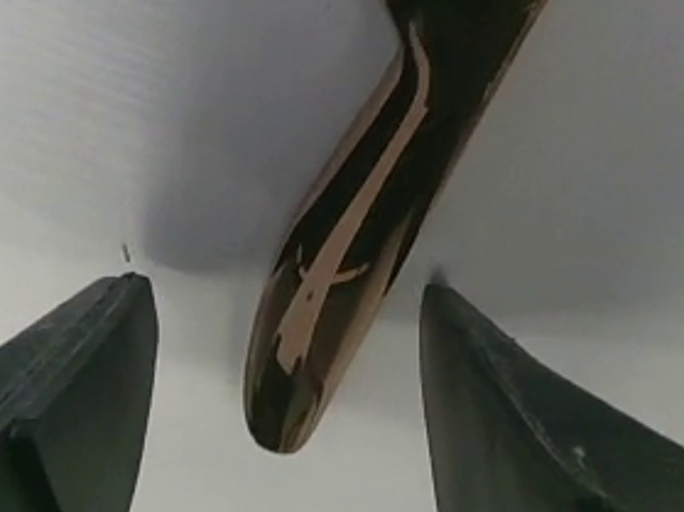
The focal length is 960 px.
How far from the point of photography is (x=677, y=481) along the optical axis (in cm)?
7.6

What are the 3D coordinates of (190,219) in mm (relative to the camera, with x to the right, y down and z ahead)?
(-24, -6, 148)

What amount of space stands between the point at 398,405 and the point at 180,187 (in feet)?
0.191

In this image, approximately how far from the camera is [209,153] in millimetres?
137

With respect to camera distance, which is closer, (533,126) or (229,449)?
(533,126)

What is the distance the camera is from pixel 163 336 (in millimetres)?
171

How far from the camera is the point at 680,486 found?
74 mm

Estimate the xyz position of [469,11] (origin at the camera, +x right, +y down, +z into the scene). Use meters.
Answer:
(0.015, -0.028, 0.110)

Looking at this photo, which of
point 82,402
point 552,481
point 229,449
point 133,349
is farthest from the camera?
point 229,449

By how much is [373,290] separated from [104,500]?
0.050 m

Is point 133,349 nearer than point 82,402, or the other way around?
point 82,402

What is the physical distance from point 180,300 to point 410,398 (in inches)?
1.72

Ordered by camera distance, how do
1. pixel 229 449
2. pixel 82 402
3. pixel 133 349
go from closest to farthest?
pixel 82 402 → pixel 133 349 → pixel 229 449

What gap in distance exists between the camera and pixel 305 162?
5.29 inches

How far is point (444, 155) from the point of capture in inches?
4.94

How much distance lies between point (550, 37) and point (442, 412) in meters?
0.049

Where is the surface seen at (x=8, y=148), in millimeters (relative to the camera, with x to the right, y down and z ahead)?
(-51, -17, 144)

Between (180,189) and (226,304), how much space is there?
0.026 meters

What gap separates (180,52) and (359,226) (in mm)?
35

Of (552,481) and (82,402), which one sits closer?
(552,481)

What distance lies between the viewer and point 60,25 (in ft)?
0.410

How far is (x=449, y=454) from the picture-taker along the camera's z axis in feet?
0.380

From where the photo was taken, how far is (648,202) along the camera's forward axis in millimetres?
128
